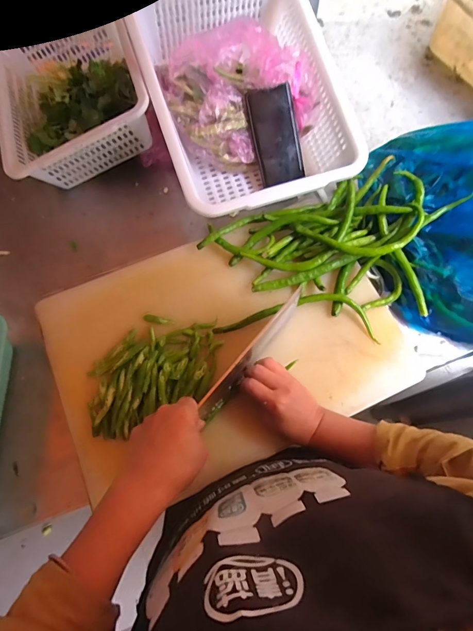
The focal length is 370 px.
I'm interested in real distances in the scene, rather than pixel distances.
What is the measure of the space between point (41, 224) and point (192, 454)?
0.507 meters

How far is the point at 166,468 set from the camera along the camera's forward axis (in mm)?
338

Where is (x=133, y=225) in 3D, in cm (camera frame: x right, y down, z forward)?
(-18.3, -16.0, 66.7)

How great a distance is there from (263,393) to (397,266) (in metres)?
0.305

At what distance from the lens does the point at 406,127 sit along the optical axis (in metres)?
0.738

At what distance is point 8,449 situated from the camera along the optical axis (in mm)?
508

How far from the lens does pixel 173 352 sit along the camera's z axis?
1.751ft

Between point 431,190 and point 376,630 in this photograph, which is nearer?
point 376,630

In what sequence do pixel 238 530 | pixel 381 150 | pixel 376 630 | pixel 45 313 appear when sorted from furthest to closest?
pixel 381 150 > pixel 45 313 > pixel 238 530 > pixel 376 630

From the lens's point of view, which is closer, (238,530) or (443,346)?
(238,530)

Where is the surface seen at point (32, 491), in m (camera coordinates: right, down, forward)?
(-0.274, 0.236, 0.501)

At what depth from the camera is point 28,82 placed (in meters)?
0.723

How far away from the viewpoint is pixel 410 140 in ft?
1.988

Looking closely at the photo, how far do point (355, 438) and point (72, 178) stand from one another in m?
0.597

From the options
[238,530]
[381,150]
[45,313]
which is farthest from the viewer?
[381,150]

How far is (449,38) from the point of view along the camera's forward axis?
2.560ft

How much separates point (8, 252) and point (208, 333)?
373 mm

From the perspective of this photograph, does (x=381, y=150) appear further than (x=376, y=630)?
Yes

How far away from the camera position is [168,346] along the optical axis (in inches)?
21.03

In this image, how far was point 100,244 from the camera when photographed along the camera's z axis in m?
0.640

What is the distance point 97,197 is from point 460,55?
31.40 inches

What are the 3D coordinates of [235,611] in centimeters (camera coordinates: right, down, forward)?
(0.0, 15.1, 19.0)

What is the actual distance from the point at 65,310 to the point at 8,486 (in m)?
0.247
